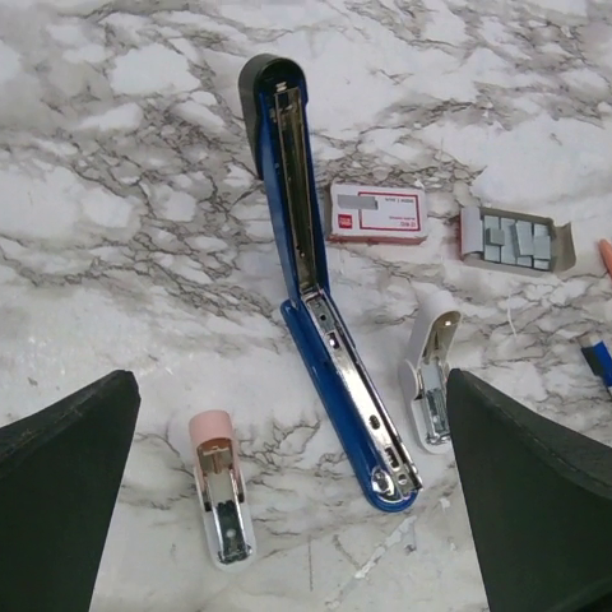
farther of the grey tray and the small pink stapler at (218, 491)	The grey tray.
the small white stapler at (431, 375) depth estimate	36 cm.
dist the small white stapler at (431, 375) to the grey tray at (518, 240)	13 cm.
